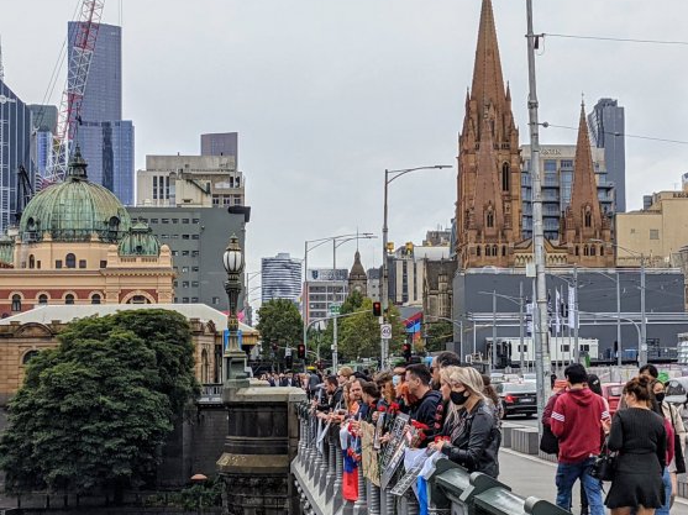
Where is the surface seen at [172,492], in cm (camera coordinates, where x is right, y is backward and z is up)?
(-936, -7141, -1279)

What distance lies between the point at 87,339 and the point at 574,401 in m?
63.7

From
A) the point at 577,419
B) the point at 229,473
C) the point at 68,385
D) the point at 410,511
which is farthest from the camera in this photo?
the point at 68,385

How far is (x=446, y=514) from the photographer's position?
7.71 meters

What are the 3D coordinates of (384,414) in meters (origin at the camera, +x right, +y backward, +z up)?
(0.36, -11.41, -1.37)

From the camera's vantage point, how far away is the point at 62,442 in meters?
67.9

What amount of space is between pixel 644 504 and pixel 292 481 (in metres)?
16.4

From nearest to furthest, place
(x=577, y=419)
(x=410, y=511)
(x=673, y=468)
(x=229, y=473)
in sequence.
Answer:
(x=410, y=511)
(x=577, y=419)
(x=673, y=468)
(x=229, y=473)

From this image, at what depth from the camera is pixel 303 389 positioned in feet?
99.9

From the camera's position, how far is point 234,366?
99.6ft

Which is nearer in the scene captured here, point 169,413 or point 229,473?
point 229,473

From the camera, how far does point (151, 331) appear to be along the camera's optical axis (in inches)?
3030

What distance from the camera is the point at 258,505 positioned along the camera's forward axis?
89.5ft

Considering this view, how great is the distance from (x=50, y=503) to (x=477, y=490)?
66900 mm

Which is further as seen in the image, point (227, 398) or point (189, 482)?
point (189, 482)

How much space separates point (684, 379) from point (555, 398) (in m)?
17.3

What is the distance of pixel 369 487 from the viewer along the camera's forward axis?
11865 mm

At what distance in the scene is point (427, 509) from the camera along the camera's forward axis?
26.4 ft

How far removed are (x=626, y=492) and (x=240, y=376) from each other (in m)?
19.1

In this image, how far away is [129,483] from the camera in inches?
2846

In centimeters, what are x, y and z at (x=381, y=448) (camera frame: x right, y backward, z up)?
(31, -1095, -160)

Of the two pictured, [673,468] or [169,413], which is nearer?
[673,468]

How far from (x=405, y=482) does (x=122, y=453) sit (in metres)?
60.8
